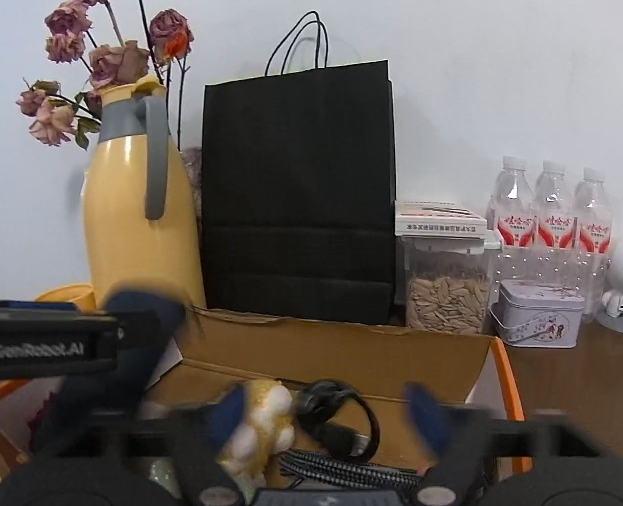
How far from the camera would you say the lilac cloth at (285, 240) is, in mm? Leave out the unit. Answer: No lilac cloth visible
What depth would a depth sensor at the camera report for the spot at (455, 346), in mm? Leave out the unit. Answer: 268
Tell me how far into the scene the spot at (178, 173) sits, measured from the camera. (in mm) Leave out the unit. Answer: 390
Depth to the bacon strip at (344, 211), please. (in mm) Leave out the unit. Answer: Not in this picture
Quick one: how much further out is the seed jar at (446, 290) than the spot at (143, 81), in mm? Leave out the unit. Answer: 71
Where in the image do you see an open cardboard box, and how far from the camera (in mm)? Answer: (339, 350), 304 mm
